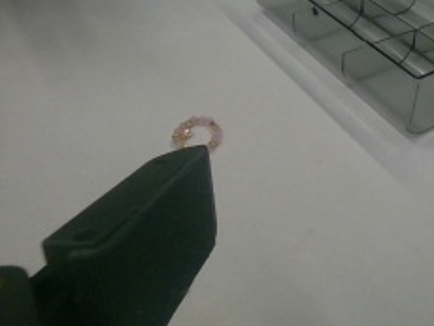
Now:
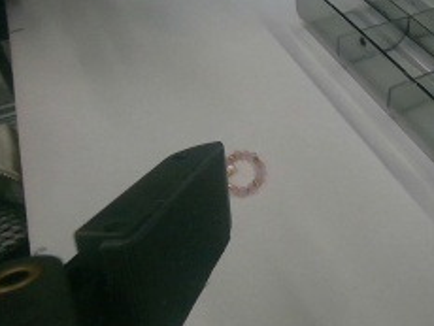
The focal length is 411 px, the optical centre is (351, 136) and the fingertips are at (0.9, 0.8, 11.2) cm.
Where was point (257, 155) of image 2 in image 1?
[214, 120]
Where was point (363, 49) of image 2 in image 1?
[317, 21]
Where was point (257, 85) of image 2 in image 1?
[215, 63]
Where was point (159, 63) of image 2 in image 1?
[115, 46]
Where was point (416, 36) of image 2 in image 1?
[370, 16]
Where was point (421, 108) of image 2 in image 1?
[377, 76]
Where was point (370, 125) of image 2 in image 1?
[327, 94]
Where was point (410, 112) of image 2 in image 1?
[366, 80]
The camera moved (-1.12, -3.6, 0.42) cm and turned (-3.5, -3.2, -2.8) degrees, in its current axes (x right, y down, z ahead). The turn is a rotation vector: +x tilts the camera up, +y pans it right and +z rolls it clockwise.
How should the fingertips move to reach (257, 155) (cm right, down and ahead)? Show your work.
Match in image 1: (214, 120)
Lens distortion: small
Without the rotation = (214, 120) rotated by (3.5, 3.2, 2.8) degrees = (240, 89)
Disparity in y = 89 − 155 = -66 px
Pixels from centre = 89 − 136 = -47 px
Depth = (focal length × move down − pixels from centre × move ahead) ÷ disparity = (411 × (-3.6) − (-47) × 0.42) ÷ (-66) = (-1479.6 − (-19.74)) ÷ (-66) = -1459.86 ÷ (-66) = 22.1 cm
Right of the camera = (x − centre x) × depth ÷ focal length = (257 − 351) × 22.1 ÷ 411 = -5.1 cm
Down from the camera = (y − centre y) × depth ÷ focal length = (155 − 136) × 22.1 ÷ 411 = 1.0 cm
Offset = (right, down, depth) − fingertips = (-5.1, 1.0, 22.1) − (0.9, 0.8, 11.2) = (-6.0, 0.2, 10.9) cm
Between the fingers? no
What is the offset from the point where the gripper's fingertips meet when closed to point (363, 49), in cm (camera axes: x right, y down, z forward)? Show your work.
Match in image 1: (317, 21)
Lens distortion: small
Without the rotation = (317, 21) rotated by (3.5, 3.2, 2.8) degrees = (346, -7)
Disparity in y = -7 − 49 = -56 px
Pixels from centre = -7 − 136 = -143 px
Depth = (focal length × move down − pixels from centre × move ahead) ÷ disparity = (411 × (-3.6) − (-143) × 0.42) ÷ (-56) = (-1479.6 − (-60.06)) ÷ (-56) = -1419.54 ÷ (-56) = 25.3 cm
Right of the camera = (x − centre x) × depth ÷ focal length = (363 − 351) × 25.3 ÷ 411 = 0.7 cm
Down from the camera = (y − centre y) × depth ÷ focal length = (49 − 136) × 25.3 ÷ 411 = -5.4 cm
Offset = (right, down, depth) − fingertips = (0.7, -5.4, 25.3) − (0.9, 0.8, 11.2) = (-0.2, -6.2, 14.1) cm
Between the fingers? no
